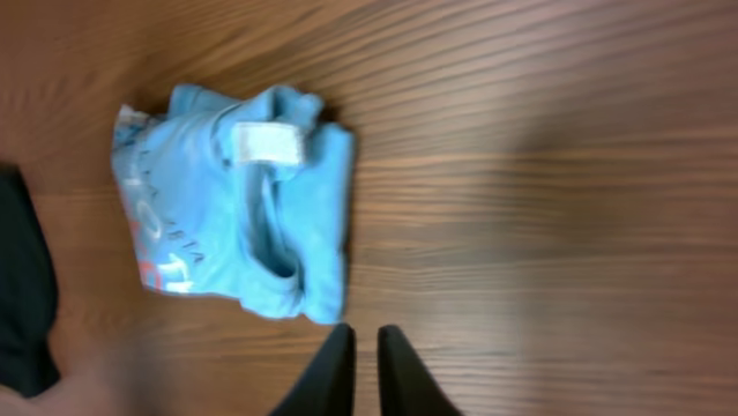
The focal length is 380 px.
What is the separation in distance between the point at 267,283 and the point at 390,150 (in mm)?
148

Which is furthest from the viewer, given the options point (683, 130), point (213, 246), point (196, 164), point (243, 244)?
point (213, 246)

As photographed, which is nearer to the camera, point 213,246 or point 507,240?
point 507,240

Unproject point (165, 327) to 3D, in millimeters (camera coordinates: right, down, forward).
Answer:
(-246, 145, 450)

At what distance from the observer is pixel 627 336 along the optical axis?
267 mm

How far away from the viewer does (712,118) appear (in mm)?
216

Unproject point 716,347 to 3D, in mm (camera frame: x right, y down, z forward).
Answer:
(230, 92, 249)

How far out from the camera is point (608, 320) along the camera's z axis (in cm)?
26.8

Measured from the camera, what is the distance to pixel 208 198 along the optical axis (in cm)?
29.9

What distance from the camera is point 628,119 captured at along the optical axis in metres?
0.230

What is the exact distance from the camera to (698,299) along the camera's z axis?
24.5 cm

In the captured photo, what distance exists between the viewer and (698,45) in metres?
0.209

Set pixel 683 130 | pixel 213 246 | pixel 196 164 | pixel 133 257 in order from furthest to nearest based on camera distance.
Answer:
pixel 133 257
pixel 213 246
pixel 196 164
pixel 683 130

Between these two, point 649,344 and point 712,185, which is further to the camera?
point 649,344

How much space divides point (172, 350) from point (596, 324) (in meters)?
0.457

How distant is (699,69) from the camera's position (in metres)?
0.212

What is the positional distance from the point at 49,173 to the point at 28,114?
70 millimetres

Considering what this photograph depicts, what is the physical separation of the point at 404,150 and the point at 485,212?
0.075 meters

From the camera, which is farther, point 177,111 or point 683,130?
point 177,111

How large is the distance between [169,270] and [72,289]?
259mm

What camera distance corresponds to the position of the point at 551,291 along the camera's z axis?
276 mm

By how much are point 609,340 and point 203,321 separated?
1.288 feet

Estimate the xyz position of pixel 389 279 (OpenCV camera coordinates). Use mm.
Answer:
(18, 61, 321)
